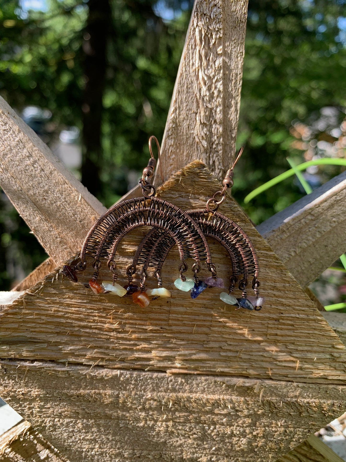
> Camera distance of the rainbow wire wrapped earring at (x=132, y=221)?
approx. 7.0 in
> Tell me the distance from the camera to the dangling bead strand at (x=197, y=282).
approx. 7.1 in
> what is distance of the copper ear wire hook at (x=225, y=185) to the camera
approx. 7.2 in
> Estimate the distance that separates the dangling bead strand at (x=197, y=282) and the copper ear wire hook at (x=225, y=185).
approx. 1.5 in
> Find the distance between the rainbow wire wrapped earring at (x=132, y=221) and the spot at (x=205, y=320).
approx. 1.9 in
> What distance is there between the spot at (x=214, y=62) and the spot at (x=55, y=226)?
approx. 3.6 in
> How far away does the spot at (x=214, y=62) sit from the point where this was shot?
approx. 7.3 in
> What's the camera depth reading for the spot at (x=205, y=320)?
approx. 7.4 in
